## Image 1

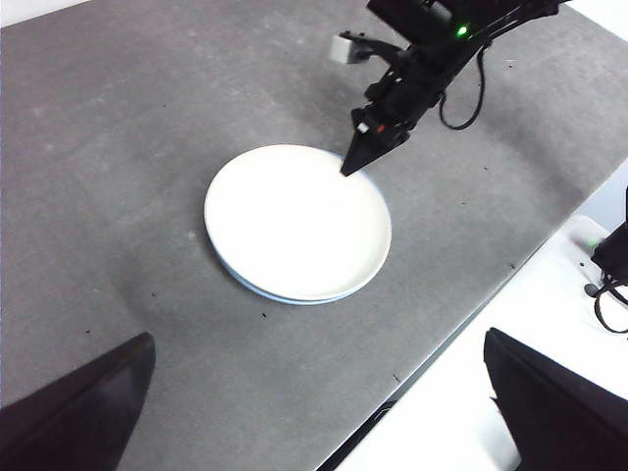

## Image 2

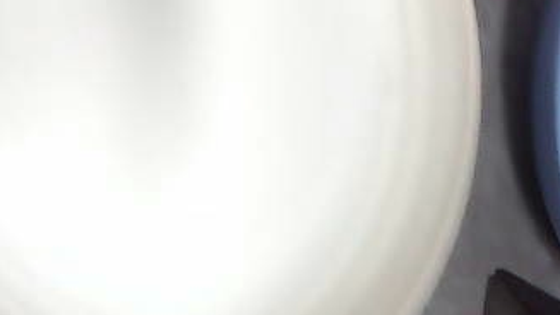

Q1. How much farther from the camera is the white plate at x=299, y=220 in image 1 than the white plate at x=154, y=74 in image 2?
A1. 310 millimeters

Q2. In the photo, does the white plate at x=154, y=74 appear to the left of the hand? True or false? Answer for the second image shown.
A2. true

